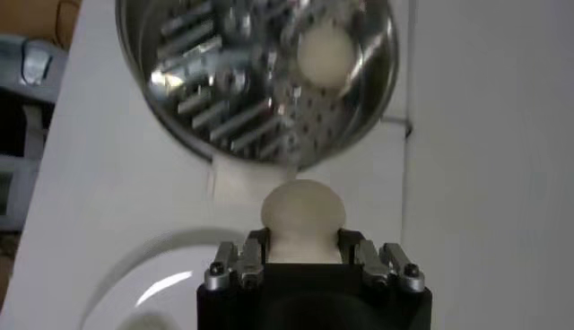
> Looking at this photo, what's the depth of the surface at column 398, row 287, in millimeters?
~150mm
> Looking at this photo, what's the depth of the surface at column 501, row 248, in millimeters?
~499mm
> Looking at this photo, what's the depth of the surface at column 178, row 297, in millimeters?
~440mm
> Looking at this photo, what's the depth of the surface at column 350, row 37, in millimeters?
~369mm
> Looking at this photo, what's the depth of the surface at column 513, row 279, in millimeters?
~492mm
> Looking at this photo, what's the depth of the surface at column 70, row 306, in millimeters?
~407mm
